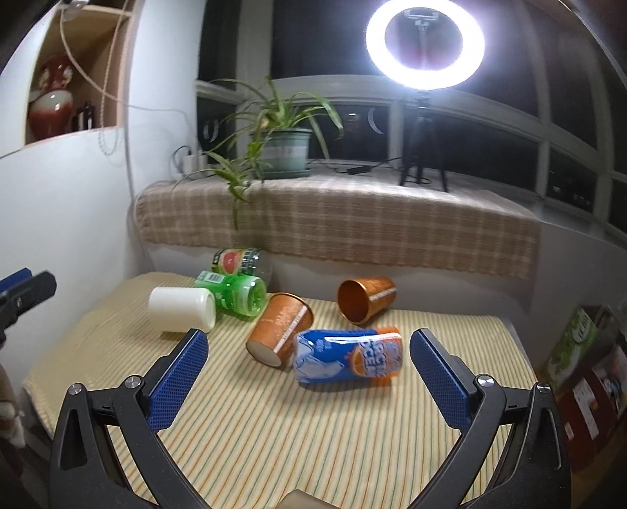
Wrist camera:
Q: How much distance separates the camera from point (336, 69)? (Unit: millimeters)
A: Roughly 883 millimeters.
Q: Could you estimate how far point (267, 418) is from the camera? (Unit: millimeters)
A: It's about 222 millimeters away.
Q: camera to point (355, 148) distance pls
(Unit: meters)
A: Around 1.058 meters.
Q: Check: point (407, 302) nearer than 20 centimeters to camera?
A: No
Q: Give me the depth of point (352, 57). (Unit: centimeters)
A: The depth is 83.5 centimeters.
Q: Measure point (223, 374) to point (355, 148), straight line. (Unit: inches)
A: approx 43.1 inches
